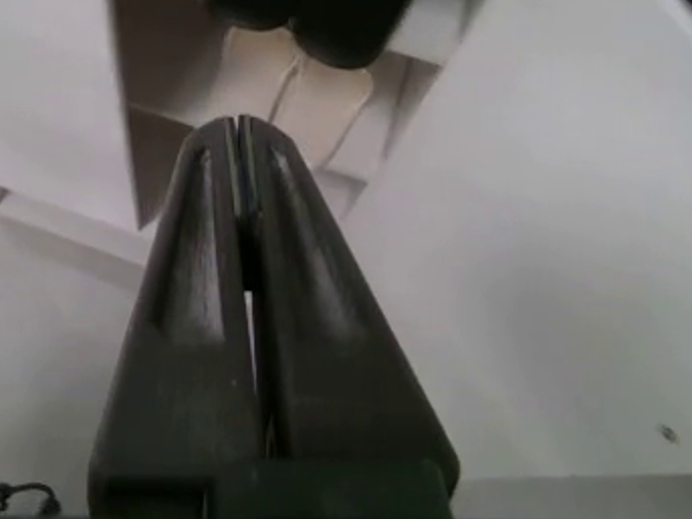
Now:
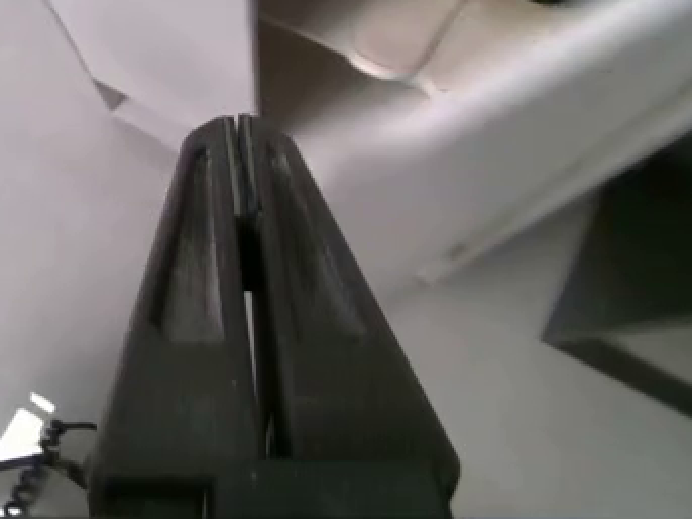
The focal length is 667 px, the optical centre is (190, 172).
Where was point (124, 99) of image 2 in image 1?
[6, 194]
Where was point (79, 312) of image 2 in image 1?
out of view
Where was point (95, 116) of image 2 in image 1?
out of view
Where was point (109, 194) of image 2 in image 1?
out of view
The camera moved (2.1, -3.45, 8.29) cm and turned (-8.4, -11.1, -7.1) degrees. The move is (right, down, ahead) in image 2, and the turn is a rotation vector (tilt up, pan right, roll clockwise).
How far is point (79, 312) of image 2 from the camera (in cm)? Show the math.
Same point in image 1: out of view, so can't triangulate
Estimated depth: about 106.5 cm
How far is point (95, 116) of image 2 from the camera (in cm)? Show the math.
Same point in image 1: out of view, so can't triangulate
Estimated depth: about 113.7 cm
